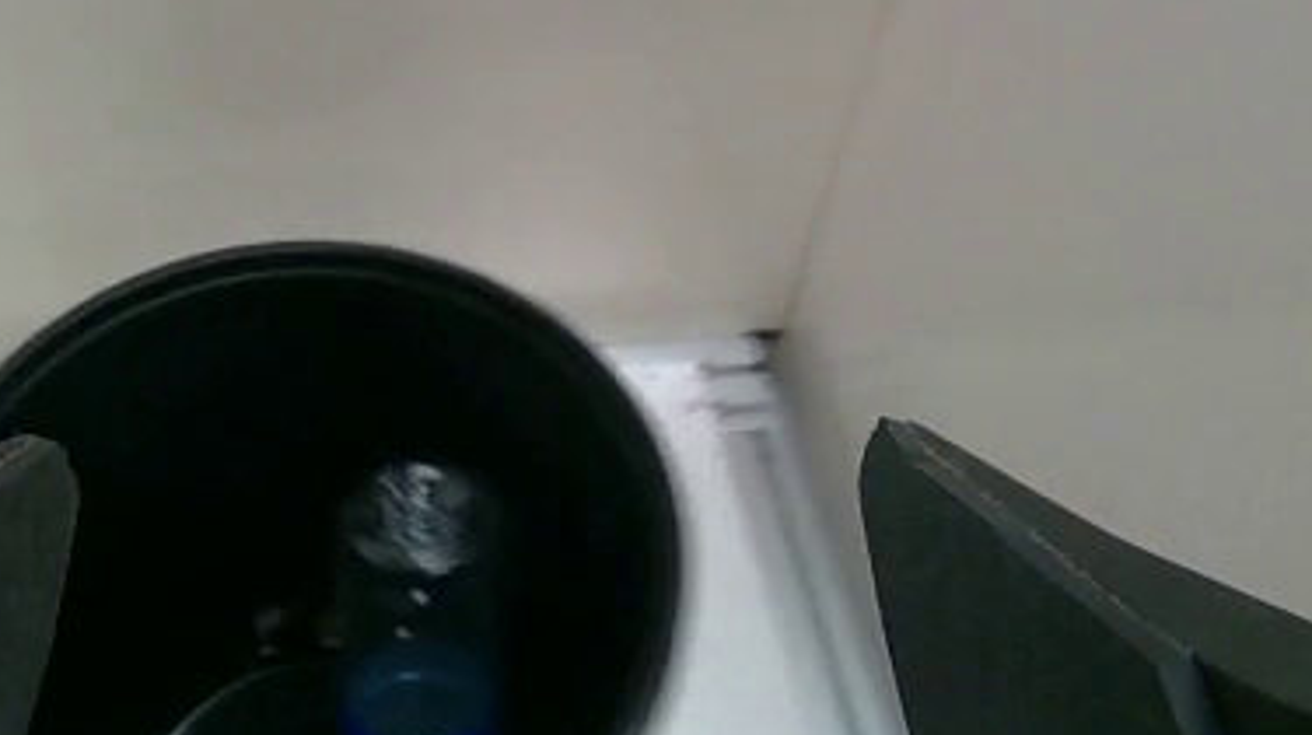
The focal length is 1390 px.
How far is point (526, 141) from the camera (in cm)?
71.4
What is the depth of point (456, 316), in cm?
49.7
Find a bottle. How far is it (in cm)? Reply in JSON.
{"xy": [414, 596], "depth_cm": 49.8}
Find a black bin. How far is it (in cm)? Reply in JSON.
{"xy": [218, 397], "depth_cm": 52.0}
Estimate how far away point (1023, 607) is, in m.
0.10
